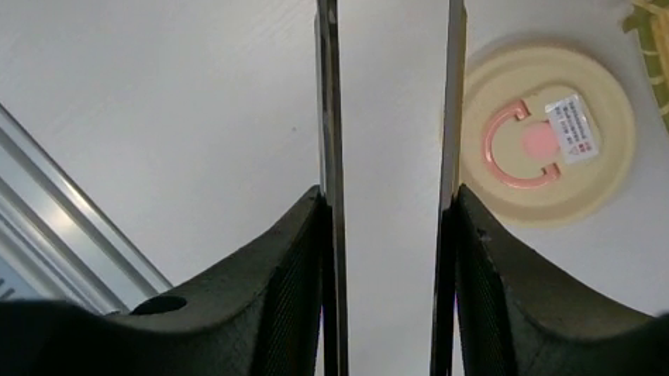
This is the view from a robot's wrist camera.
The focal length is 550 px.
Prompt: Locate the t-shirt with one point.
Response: Can't see any t-shirt

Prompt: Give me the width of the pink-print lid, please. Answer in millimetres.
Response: 102

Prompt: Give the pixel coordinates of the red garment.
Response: Not visible

